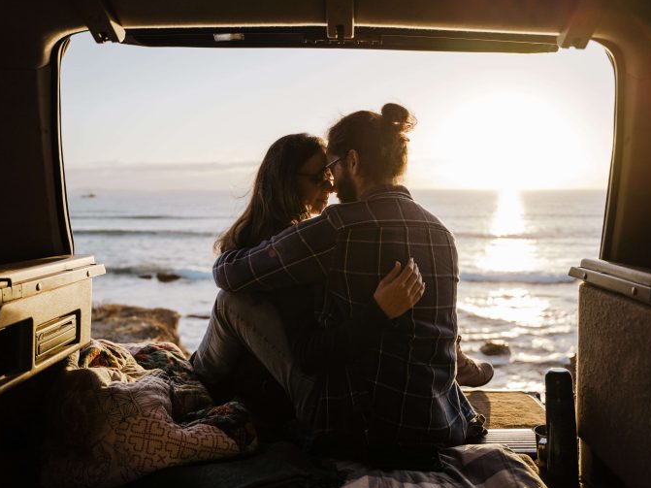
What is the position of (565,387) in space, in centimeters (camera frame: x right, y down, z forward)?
(98, 59, 245)

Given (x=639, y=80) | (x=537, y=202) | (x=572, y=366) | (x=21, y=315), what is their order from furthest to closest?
(x=537, y=202)
(x=572, y=366)
(x=639, y=80)
(x=21, y=315)

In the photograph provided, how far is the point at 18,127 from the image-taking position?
229 cm

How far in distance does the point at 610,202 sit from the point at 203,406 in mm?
1872

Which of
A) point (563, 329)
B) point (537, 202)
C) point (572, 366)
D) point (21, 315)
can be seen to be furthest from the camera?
point (537, 202)

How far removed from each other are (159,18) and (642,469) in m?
2.26

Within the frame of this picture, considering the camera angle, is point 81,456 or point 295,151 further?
point 295,151

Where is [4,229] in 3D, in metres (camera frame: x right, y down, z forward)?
(-1.22, -0.06, 2.27)

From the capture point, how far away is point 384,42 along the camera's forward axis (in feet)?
7.94

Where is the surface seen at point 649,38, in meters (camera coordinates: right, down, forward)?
(1.17, -0.74, 2.17)

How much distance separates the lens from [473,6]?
2.13m

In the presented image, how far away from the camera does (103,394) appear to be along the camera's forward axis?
6.90ft

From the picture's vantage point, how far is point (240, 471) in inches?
78.1

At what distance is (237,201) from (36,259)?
96 cm

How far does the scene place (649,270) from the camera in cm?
209

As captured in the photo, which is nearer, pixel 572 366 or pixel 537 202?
pixel 572 366

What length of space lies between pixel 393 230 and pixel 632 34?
1.13 metres

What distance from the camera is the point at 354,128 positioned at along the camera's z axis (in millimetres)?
2295

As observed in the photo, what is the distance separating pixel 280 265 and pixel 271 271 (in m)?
0.05

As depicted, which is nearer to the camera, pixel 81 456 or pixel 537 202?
pixel 81 456

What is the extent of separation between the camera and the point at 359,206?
2.20m

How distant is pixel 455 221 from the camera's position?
35.1 m

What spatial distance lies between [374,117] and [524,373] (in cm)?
506
